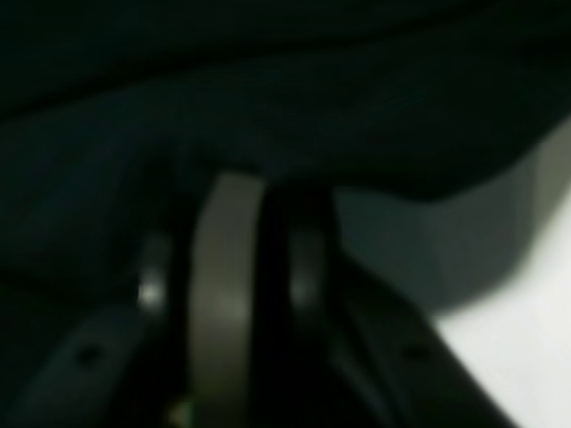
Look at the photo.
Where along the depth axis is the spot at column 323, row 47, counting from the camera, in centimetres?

16 centimetres

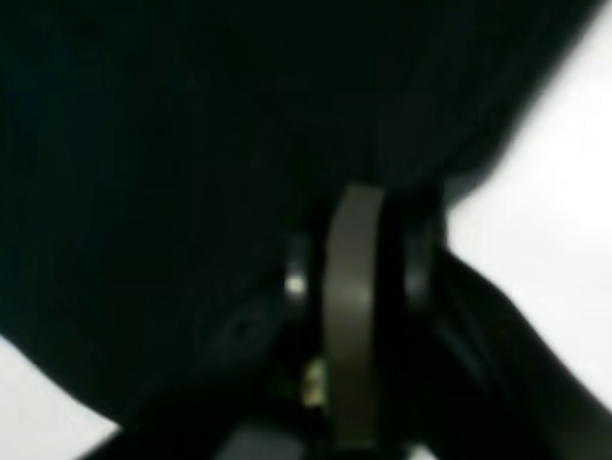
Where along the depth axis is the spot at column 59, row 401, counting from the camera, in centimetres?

19 centimetres

